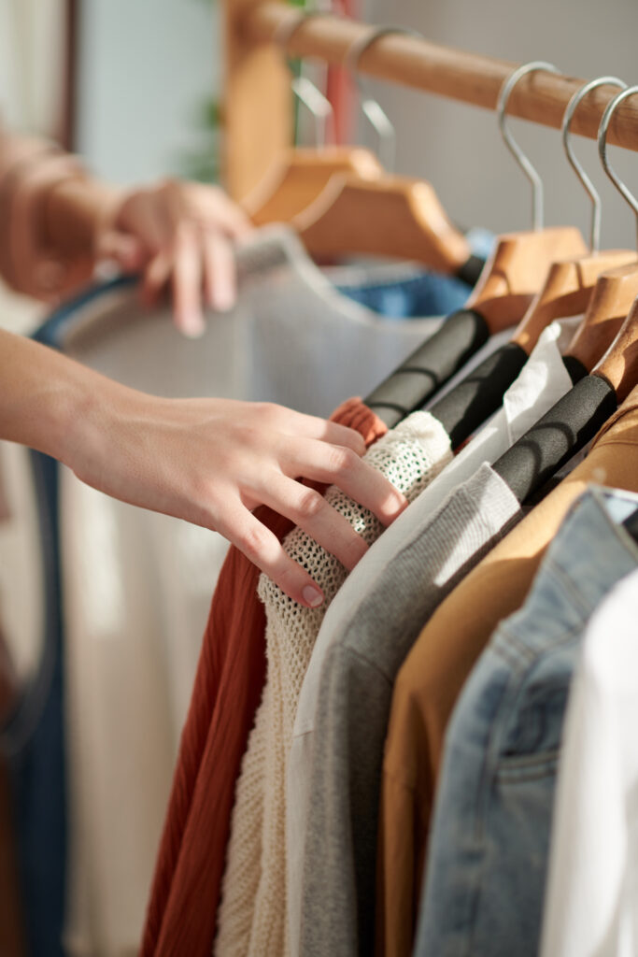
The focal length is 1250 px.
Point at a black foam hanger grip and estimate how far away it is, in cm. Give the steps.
Location: (487, 391)
Edges: (439, 421), (573, 358)
Size in pixels = √((573 - 439)² + (421 - 358)²) = 148 px
Actual size ≈ 8.2 cm
Distance from the camera = focal length × actual size / size in pixels = 1250 × 8.2 / 148 = 69.3 cm
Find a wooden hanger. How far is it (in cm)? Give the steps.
Location: (383, 222)
Edges: (301, 212), (465, 237)
Size in pixels = √((465 - 301)² + (237 - 212)²) = 166 px
Actual size ≈ 12.8 cm
Distance from the camera = focal length × actual size / size in pixels = 1250 × 12.8 / 166 = 96.4 cm
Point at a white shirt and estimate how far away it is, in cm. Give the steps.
Location: (405, 528)
Edges: (290, 949), (554, 322)
Size in pixels = √((554 - 290)² + (949 - 322)²) = 680 px
Actual size ≈ 34.2 cm
Distance from the camera = focal length × actual size / size in pixels = 1250 × 34.2 / 680 = 62.9 cm
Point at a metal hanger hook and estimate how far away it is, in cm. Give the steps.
Location: (575, 163)
Edges: (586, 84), (591, 250)
Size in pixels = √((591 - 586)² + (250 - 84)²) = 166 px
Actual size ≈ 9.7 cm
Distance from the camera = focal length × actual size / size in pixels = 1250 × 9.7 / 166 = 73.0 cm
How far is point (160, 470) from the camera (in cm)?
64.7
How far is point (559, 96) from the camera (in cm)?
73.0
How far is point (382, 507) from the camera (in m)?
0.631
